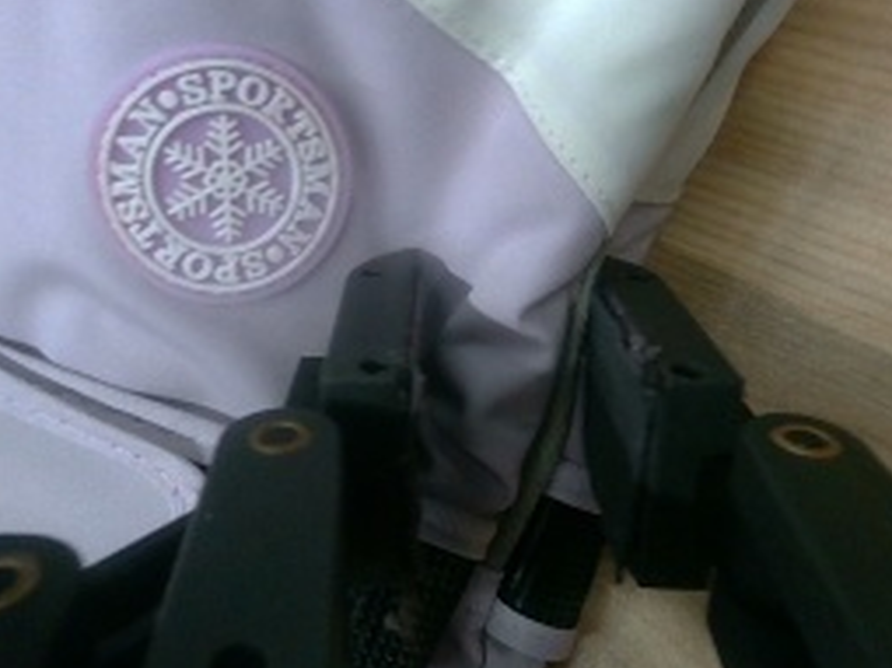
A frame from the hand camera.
width check, the round snowflake badge vs 0.05 metres: is it wider
Reply YES or NO. NO.
depth of the round snowflake badge
Report lengths in meters. Roughly is fine. About 0.10 metres.
